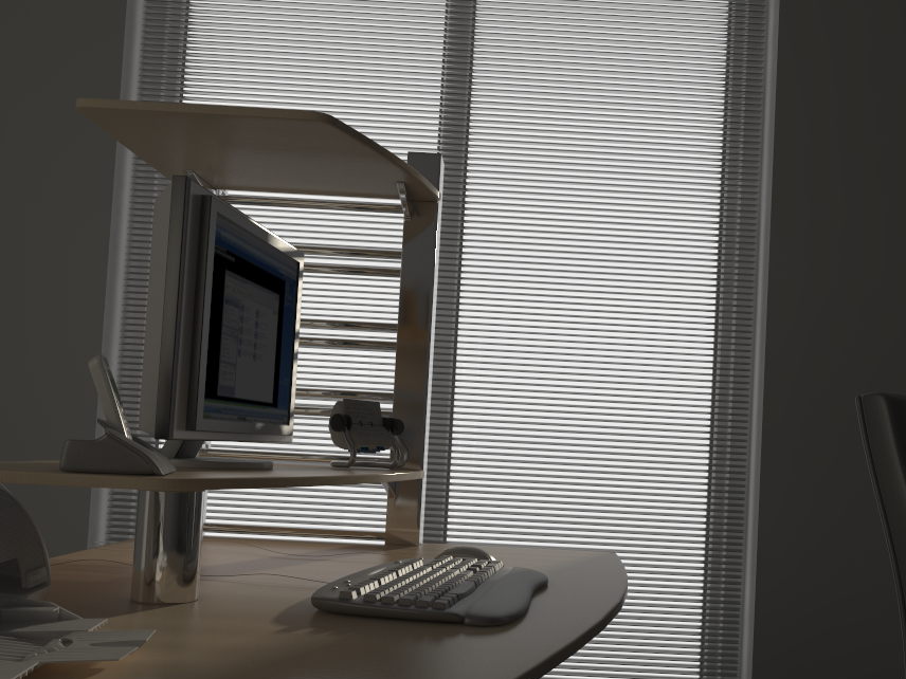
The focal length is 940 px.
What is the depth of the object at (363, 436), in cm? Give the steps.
Endpoints: (328, 427), (404, 427)
Real size ≈ 15.2 cm
Size in the image = 404 - 328 = 76 px
Depth = focal length * real size / size in the image = 940 * 15.2 / 76 = 188.0 cm
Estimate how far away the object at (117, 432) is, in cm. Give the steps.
Endpoints: (103, 354), (103, 473)
Real size ≈ 15.5 cm
Size in the image = 473 - 354 = 119 px
Depth = focal length * real size / size in the image = 940 * 15.5 / 119 = 122.4 cm
